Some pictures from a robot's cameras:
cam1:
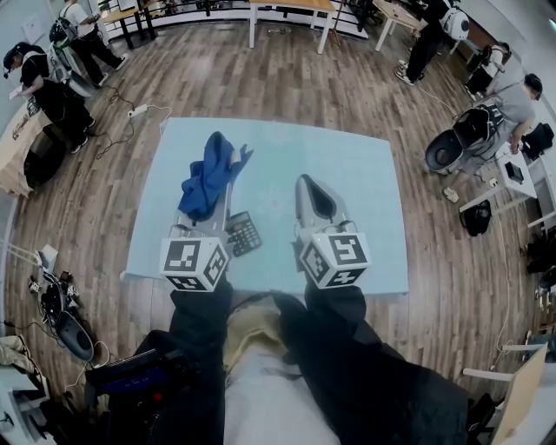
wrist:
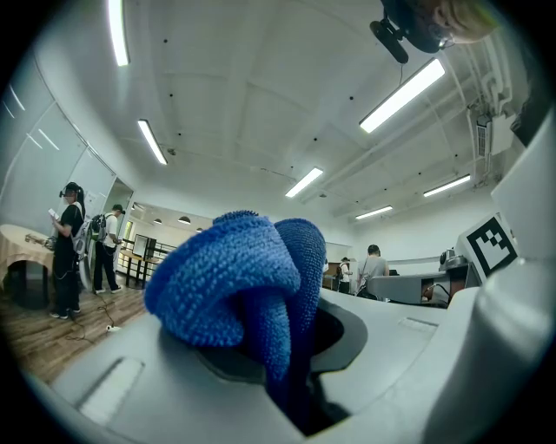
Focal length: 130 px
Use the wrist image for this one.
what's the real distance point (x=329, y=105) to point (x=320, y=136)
About 64cm
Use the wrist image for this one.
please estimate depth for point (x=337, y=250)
About 573cm
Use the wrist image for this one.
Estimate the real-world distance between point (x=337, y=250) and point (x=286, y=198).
About 359cm
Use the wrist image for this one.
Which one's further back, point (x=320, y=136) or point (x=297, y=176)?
Point (x=297, y=176)
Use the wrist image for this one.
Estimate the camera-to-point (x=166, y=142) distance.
About 246cm
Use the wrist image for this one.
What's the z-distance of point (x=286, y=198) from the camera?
About 447cm
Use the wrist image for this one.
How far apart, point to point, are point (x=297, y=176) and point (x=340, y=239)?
About 323cm
